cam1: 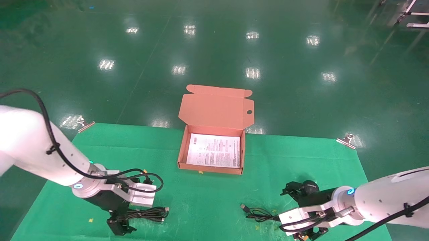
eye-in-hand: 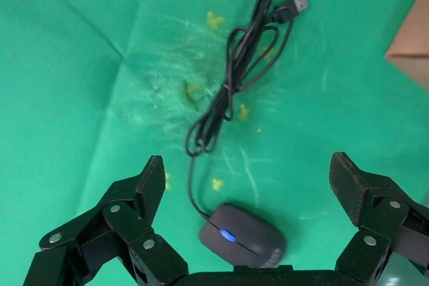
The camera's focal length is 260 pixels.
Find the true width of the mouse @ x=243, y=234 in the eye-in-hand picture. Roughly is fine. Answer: Something like 6cm.
